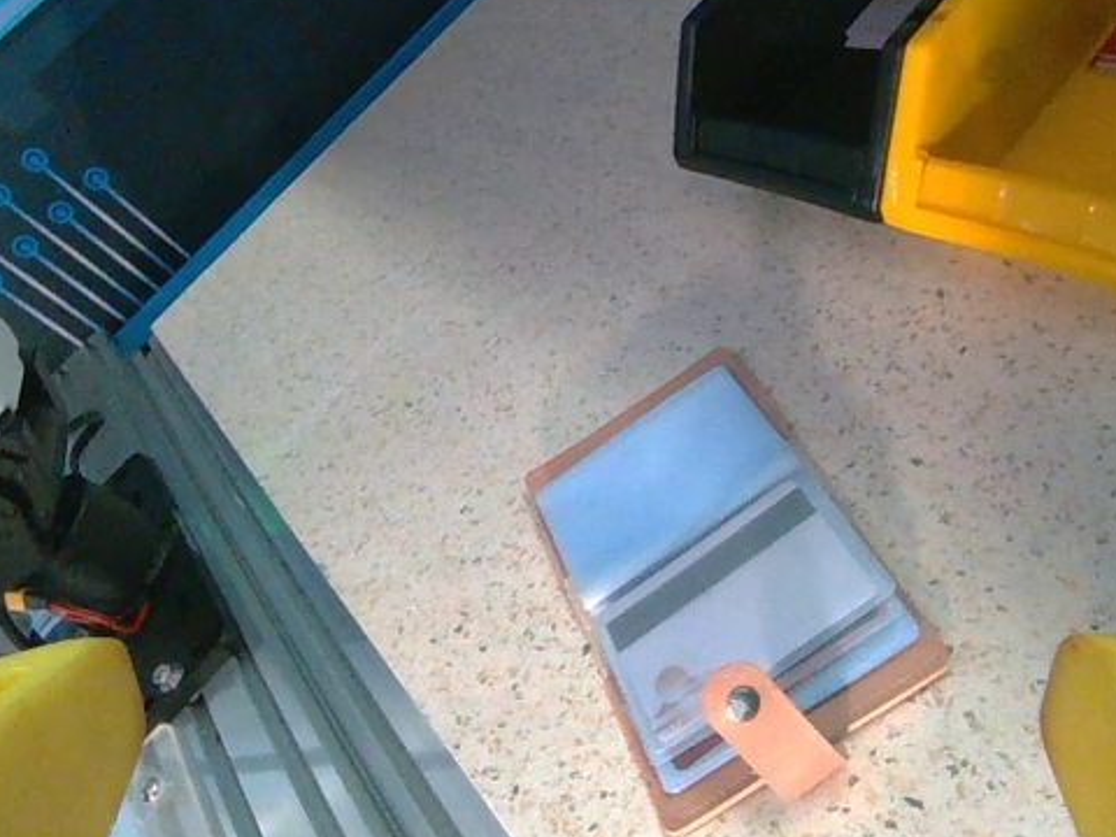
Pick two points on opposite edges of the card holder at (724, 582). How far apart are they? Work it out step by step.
Actual size ≈ 9.9 cm
Edges: (600, 653), (840, 507)
Size in pixels = √((840 - 600)² + (653 - 507)²) = 281 px
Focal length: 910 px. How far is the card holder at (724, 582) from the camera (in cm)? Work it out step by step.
Depth = focal length · actual size / size in pixels = 910 · 9.9 / 281 = 32.1 cm
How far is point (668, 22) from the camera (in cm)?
58.2
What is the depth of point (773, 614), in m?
0.299
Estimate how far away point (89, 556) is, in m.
0.442
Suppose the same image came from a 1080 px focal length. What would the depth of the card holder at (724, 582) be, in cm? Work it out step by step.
Depth = focal length · actual size / size in pixels = 1080 · 9.9 / 281 = 38.0 cm
